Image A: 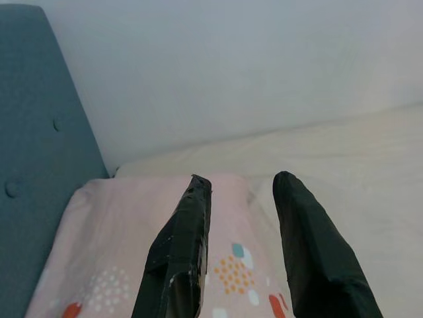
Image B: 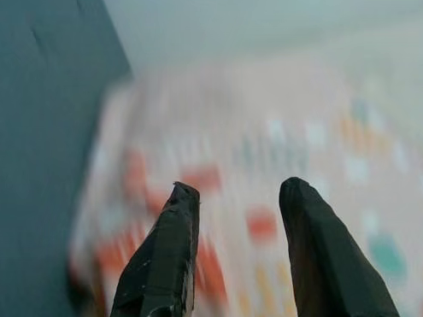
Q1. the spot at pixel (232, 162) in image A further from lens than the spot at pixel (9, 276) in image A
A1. yes

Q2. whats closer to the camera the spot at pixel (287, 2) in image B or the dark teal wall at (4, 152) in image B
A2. dark teal wall at (4, 152) in image B

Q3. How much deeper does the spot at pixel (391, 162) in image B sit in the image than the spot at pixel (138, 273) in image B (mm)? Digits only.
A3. 200

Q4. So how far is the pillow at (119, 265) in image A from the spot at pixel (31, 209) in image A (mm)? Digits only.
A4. 155

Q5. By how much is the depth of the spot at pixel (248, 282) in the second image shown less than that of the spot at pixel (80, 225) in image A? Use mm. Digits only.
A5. 247

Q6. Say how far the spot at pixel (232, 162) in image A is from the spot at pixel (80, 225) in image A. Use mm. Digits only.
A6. 472

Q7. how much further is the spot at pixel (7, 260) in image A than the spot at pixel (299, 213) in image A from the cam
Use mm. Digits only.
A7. 239

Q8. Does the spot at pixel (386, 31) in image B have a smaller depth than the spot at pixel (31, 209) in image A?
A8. no

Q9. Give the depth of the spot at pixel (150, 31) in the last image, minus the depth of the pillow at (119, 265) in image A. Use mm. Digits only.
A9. 418

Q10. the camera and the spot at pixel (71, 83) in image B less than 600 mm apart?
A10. yes

